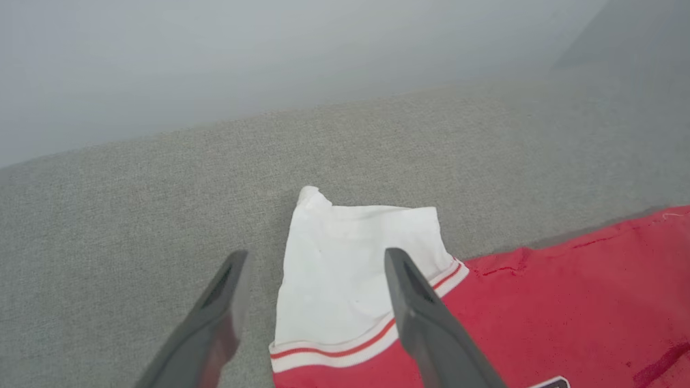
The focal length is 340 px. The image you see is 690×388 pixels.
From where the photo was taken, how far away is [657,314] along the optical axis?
0.896 ft

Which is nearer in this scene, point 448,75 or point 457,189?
point 457,189

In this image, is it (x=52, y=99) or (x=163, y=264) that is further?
(x=52, y=99)

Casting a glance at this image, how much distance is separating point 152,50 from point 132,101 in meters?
0.094

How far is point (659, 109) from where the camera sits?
45.6 centimetres

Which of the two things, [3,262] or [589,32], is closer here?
[3,262]

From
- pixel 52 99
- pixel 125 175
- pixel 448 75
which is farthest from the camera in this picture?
pixel 448 75

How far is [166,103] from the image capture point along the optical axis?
0.469 m

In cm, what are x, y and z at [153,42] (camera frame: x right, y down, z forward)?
(-22.8, -18.1, 38.5)

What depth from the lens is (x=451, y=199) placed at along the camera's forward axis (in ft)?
1.039

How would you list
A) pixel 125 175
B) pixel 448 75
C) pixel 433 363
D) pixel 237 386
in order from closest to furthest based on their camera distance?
pixel 433 363, pixel 237 386, pixel 125 175, pixel 448 75

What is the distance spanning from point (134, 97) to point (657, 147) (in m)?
0.666

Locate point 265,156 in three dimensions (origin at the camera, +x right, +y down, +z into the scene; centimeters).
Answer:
(-7.8, -3.7, 32.5)

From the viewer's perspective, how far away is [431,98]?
392mm

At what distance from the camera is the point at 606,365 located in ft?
0.826

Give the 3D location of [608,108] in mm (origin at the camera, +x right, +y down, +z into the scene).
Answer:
(334, -109, 438)

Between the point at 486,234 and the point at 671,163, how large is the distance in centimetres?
27.8

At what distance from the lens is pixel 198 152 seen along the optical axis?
322mm

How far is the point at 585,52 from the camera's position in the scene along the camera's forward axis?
0.622m

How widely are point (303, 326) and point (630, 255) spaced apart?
0.950 ft

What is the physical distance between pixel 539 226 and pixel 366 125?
0.629ft

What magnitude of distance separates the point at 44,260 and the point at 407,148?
33.9 cm

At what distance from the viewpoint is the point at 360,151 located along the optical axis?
13.40 inches
